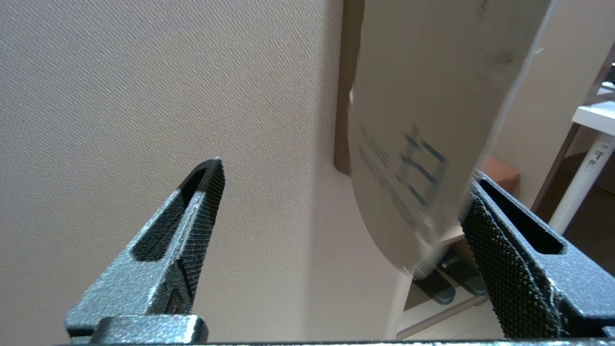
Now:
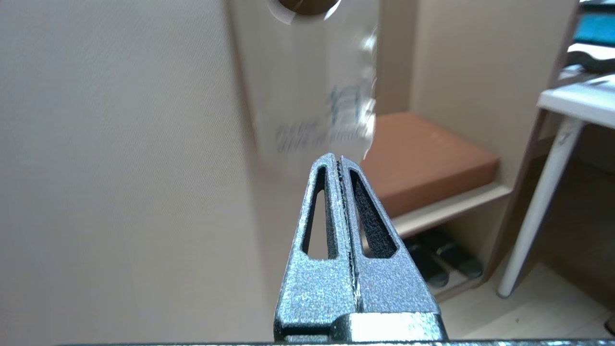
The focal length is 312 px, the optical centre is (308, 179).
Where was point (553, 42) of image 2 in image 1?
[599, 56]
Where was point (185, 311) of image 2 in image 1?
out of view
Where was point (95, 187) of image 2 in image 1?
[107, 207]
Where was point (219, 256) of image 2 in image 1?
[260, 296]
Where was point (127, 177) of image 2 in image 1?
[154, 195]
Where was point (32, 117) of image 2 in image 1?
[15, 98]
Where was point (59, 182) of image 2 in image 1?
[51, 199]
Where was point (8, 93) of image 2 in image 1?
out of view
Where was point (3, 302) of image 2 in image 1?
out of view
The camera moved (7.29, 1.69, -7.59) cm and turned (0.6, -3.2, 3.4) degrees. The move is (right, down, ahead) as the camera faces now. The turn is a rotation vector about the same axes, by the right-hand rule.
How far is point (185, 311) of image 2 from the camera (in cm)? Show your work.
Same point in image 1: out of view, so can't triangulate
Depth ≈ 34.1 cm
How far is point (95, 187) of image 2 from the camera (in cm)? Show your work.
Same point in image 1: (107, 207)
Lens distortion: small
With the camera's turn undone = (107, 207) rotated by (-0.6, 3.2, -3.4) degrees = (133, 220)
Shift in x = 133 - 95 = 38 px
Pixels from centre = 133 - 308 = -175 px
Depth = (focal length · move right - pixels from centre · move ahead) / shift = (312 · 7.29 - (-175) · (-7.59)) / 38 = (2274.48 - 1328.25) / 38 = 946.23 / 38 = 24.9 cm
